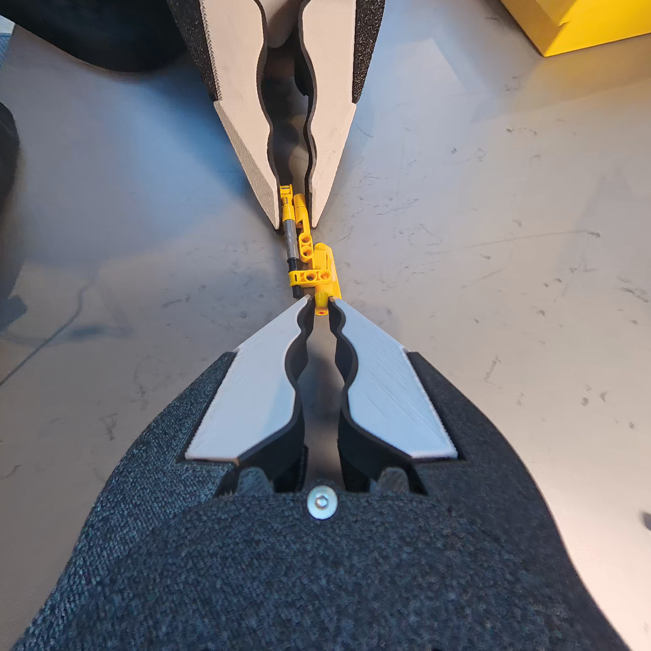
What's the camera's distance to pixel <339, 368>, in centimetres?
Depth: 11.2 centimetres.
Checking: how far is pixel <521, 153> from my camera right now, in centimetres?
Roughly 20.2 centimetres.
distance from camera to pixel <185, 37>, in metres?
0.116 metres from the camera.
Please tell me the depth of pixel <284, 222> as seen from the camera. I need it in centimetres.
Depth: 15.8 centimetres.
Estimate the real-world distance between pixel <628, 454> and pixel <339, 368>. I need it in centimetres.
~17.2 centimetres
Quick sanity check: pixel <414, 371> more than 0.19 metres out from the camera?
No
